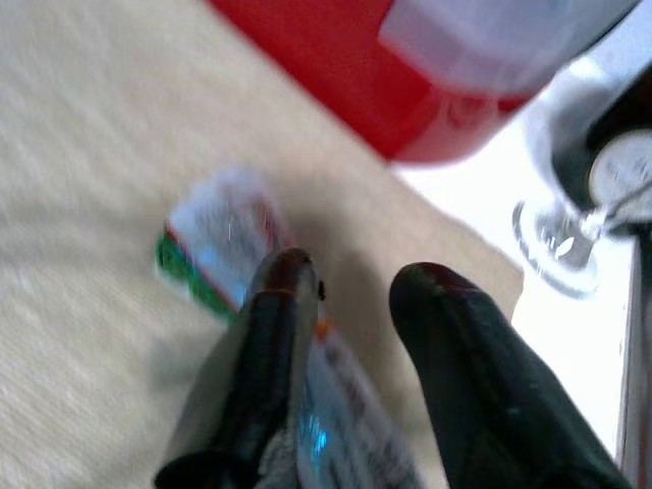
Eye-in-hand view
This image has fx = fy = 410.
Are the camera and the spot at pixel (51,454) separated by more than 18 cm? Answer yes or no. No.
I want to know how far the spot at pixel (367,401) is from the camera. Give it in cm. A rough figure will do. 11 cm.
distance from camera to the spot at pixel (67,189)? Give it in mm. 131 mm.
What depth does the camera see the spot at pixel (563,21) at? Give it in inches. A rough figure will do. 6 in.
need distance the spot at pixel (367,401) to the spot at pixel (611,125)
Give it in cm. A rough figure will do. 24 cm.
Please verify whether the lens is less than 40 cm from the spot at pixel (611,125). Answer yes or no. Yes.
